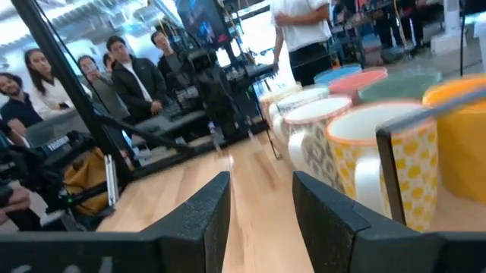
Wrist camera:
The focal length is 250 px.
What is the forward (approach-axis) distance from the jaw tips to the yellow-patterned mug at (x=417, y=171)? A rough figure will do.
6 centimeters.
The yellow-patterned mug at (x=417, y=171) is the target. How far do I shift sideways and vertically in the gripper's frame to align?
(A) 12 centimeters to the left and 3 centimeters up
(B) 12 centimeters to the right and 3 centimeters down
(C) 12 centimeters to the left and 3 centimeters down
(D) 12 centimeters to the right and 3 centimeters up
B
